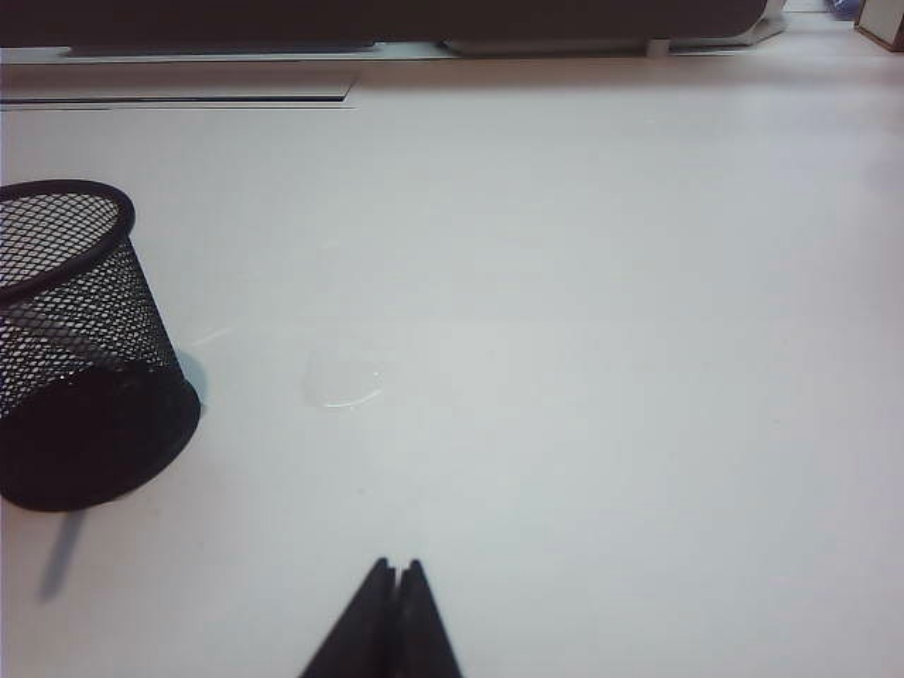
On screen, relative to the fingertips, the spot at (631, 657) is lower.
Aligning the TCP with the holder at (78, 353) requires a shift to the left.
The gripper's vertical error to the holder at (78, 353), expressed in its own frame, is 4.5cm down.
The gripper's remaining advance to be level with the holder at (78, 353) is 13.0cm.
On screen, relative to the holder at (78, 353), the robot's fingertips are lower.
